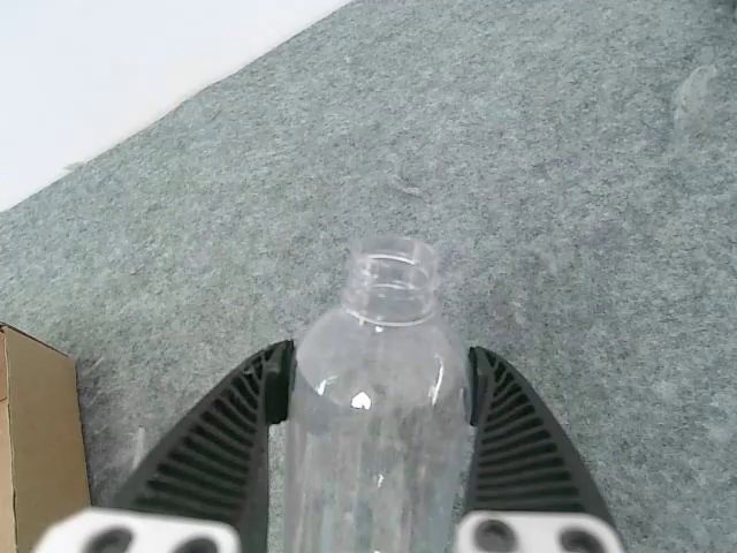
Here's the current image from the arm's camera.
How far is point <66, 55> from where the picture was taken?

approx. 390 millimetres

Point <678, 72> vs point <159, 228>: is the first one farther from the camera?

no

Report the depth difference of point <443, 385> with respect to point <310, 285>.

approx. -160 millimetres

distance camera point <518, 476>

approx. 90 millimetres

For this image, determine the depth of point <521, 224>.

approx. 277 millimetres

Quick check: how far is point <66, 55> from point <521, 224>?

approx. 358 millimetres

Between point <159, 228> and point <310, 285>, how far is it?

approx. 134 millimetres

